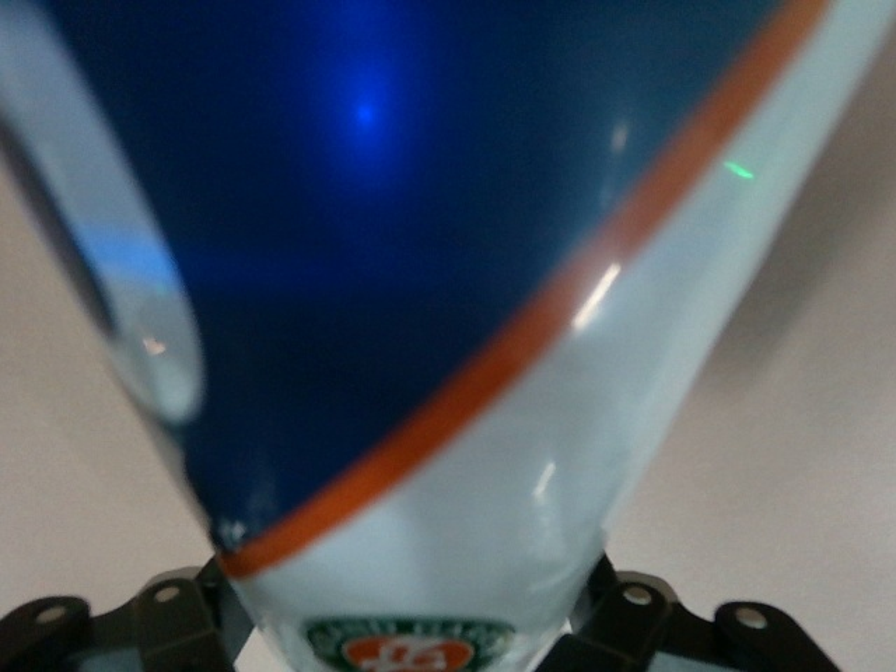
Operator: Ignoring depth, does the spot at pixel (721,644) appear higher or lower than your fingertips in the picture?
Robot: Lower.
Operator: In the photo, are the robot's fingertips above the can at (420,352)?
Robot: No.
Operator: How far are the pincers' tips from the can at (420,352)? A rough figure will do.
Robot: About 3in.
